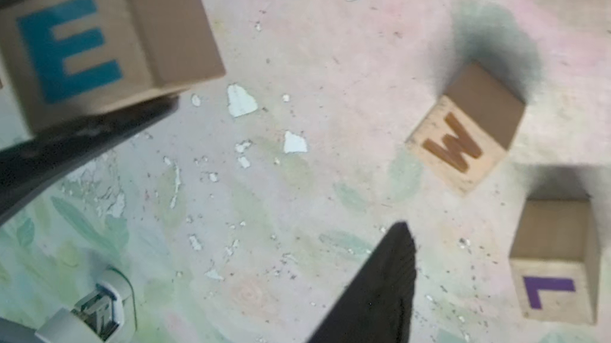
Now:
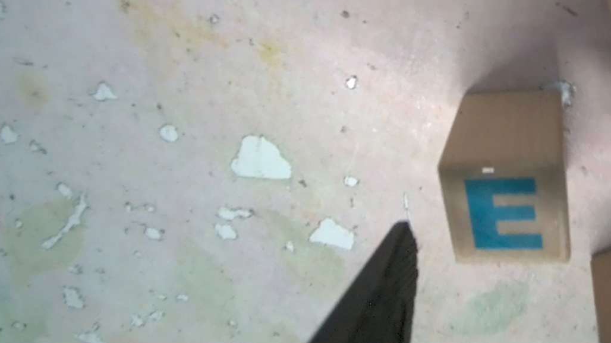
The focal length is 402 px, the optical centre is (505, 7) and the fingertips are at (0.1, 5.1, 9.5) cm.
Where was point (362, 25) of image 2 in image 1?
out of view
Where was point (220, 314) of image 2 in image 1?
[264, 231]
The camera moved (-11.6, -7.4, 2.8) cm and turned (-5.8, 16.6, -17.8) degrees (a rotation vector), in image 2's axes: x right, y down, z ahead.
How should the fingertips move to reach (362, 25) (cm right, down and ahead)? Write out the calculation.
Same point in image 1: out of view, so can't triangulate
Depth by eye ≈ 11.5 cm
Right of the camera = (x - centre x) * depth / focal length = (362 - 505) * 11.5 / 402 = -4.1 cm
Down from the camera = (y - centre y) * depth / focal length = (25 - 7) * 11.5 / 402 = 0.5 cm
From the fingertips = (right, down, depth) - fingertips = (-4.1, 0.5, 11.5) - (0.1, 5.1, 9.5) = (-4.2, -4.6, 2.0) cm
Between the fingers? no
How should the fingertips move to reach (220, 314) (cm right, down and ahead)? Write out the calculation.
Same point in image 1: (264, 231)
Lens distortion: small
Without the rotation = (264, 231) rotated by (5.8, -16.6, 17.8) degrees = (13, 114)
Parallax in x = 13 - 220 = -207 px
Pixels from centre = 13 - 505 = -492 px
Depth = (focal length * move right - pixels from centre * move ahead) / parallax = (402 * (-11.6) - (-492) * 2.8) / (-207) = (-4663.2 - (-1377.6)) / (-207) = -3285.6 / (-207) = 15.9 cm
Right of the camera ≈ -11.4 cm
Down from the camera ≈ 11.4 cm
From the fingertips = (right, down, depth) - fingertips = (-11.4, 11.4, 15.9) - (0.1, 5.1, 9.5) = (-11.5, 6.3, 6.4) cm
Between the fingers? no
